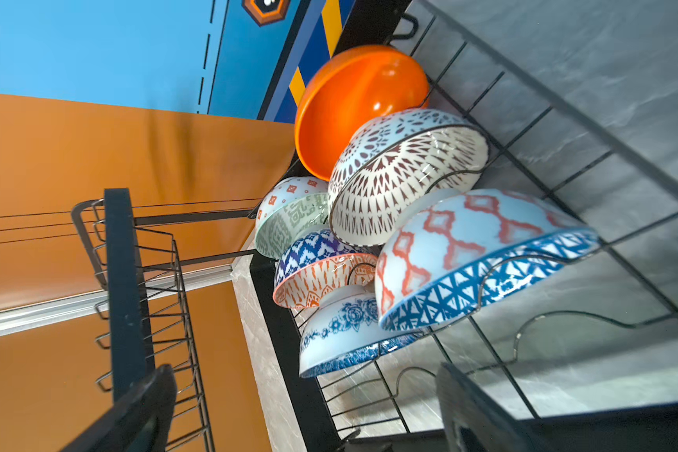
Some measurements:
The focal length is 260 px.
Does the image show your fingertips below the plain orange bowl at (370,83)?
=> yes
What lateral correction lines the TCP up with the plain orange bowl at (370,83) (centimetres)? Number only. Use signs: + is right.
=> +5.4
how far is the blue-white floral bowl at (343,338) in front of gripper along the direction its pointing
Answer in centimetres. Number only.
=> 8.2
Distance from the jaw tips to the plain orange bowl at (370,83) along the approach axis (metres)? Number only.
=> 0.170
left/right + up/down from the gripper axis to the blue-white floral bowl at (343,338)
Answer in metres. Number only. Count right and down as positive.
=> [+0.032, +0.074]
